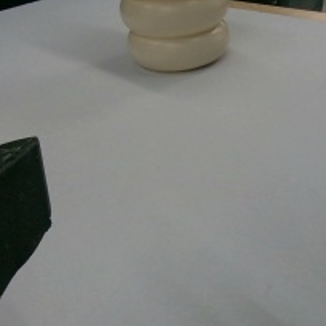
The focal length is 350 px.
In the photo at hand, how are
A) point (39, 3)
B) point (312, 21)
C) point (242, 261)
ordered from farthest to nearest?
point (39, 3) > point (312, 21) > point (242, 261)

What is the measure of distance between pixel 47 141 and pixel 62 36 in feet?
0.840

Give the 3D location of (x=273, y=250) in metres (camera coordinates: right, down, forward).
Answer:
(0.052, 0.041, 0.159)

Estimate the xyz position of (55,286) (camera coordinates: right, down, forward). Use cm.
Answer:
(-4.8, 5.6, 16.3)

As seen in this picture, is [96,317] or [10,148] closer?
[10,148]

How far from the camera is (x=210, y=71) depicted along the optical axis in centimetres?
32.2

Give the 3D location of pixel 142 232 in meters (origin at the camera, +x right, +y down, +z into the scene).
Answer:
(-0.010, 0.035, 0.180)

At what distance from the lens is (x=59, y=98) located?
12.46 inches

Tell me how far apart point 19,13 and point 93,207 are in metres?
0.508

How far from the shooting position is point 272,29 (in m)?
0.394

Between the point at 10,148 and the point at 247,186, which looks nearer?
the point at 10,148

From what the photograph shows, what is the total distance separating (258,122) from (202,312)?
146 mm

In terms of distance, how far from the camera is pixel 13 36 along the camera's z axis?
48.7cm

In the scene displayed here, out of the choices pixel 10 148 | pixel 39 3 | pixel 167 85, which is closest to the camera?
pixel 10 148

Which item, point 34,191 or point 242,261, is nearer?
point 34,191

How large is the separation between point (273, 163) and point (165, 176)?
0.218ft

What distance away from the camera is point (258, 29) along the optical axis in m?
0.399

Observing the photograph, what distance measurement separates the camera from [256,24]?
414 mm

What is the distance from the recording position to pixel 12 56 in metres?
0.420

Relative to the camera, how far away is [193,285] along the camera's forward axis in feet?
0.498

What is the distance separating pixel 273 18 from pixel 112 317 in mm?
407

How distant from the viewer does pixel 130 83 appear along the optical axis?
0.322 meters

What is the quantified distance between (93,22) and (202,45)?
24.3cm
